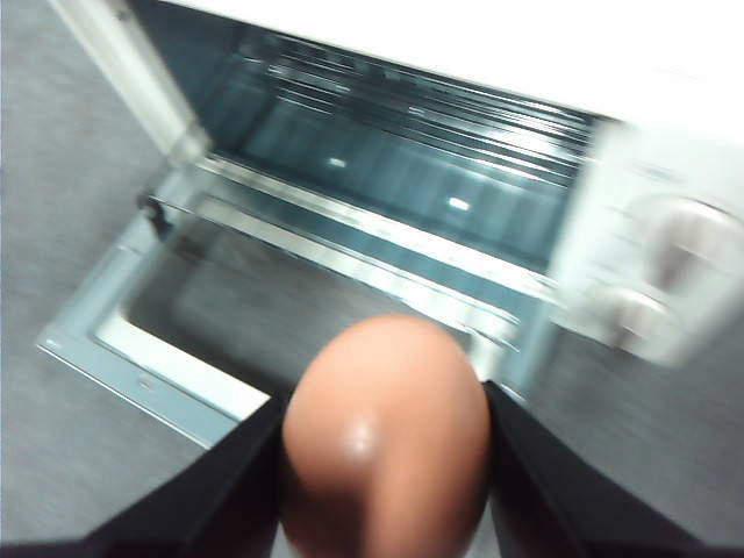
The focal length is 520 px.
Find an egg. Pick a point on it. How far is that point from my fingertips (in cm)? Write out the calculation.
Where the fingertips would meet: at (385, 403), depth ≈ 12.3 cm
Egg: at (386, 429), depth ≈ 9.1 cm
Ahead = object depth - fingertip depth = 9.1 - 12.3 = -3.2 cm
Right of the fingertips ≈ 0.0 cm
Down from the fingertips ≈ -0.3 cm
Distance = √(ahead² + right² + down²) = √((-3.2)² + 0.0² + (-0.3)²) = 3.2 cm
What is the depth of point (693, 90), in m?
0.168
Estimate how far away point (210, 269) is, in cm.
40.0
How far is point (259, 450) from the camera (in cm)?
9.2
